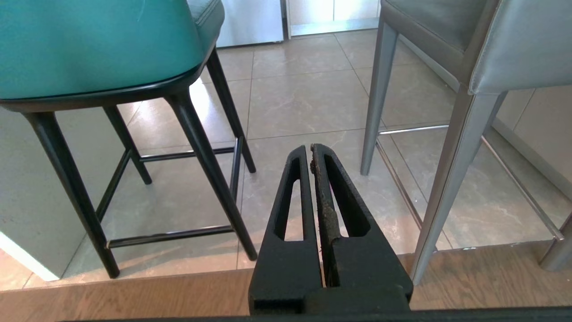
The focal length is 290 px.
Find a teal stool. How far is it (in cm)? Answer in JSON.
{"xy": [106, 52], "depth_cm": 40.0}
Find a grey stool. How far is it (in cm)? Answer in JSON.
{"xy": [497, 40], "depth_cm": 35.3}
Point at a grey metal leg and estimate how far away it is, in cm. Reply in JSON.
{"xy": [386, 32], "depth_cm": 69.2}
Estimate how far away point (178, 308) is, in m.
0.729
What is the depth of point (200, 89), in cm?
163.0
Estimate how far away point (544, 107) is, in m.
0.863
